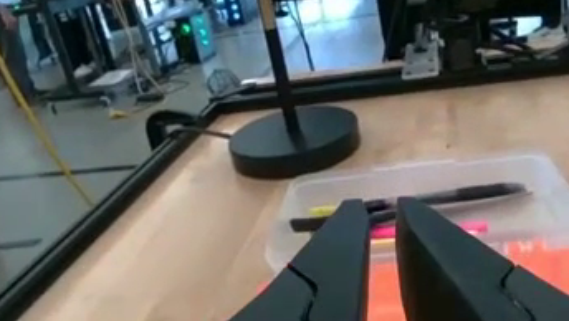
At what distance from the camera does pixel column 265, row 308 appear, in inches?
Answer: 2.6 inches
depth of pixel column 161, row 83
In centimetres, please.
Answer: 448.6 centimetres
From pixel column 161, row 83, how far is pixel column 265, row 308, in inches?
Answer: 180.4 inches
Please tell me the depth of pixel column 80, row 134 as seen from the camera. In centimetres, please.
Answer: 397.4 centimetres
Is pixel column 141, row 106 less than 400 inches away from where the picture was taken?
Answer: yes
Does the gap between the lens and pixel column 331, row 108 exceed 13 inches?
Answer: yes
